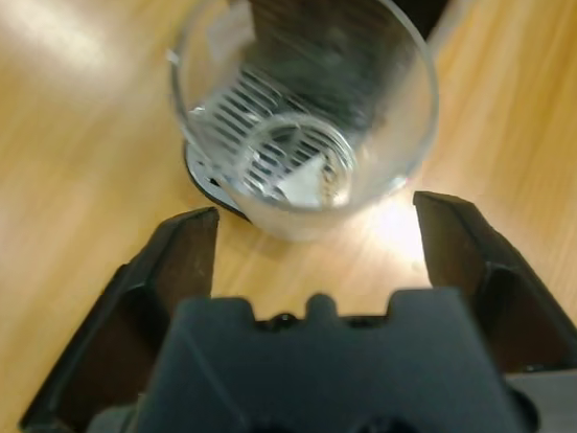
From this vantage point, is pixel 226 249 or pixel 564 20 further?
pixel 564 20

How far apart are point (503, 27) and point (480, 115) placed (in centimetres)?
7.8

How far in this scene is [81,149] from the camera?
0.192 m

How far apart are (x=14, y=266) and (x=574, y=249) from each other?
0.338m

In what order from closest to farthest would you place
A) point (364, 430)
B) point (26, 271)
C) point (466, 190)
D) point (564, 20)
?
point (364, 430) < point (26, 271) < point (466, 190) < point (564, 20)

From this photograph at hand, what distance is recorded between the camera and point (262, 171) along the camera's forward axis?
6.55 inches

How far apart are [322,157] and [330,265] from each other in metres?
0.063

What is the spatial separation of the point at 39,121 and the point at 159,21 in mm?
96

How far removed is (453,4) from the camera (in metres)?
0.100

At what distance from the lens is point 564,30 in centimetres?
22.8

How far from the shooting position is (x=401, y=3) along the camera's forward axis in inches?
4.11

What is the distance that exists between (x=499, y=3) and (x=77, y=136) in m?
0.308

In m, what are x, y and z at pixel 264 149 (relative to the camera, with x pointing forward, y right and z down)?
(0.169, -0.012, -0.036)

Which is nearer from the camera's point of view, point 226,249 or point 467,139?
point 226,249

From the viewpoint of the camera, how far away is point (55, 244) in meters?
0.179

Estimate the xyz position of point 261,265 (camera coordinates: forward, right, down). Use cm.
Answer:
(18.1, -1.5, 2.8)

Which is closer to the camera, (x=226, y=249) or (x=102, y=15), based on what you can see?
(x=226, y=249)

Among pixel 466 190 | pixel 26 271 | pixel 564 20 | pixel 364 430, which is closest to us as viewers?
pixel 364 430

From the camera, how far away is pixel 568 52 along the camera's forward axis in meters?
0.223

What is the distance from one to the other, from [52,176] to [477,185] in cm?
25.8

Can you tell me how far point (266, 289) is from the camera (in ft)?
0.583

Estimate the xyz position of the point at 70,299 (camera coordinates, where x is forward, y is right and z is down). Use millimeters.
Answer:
(173, -117, 45)

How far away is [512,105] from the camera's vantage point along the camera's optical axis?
211 mm
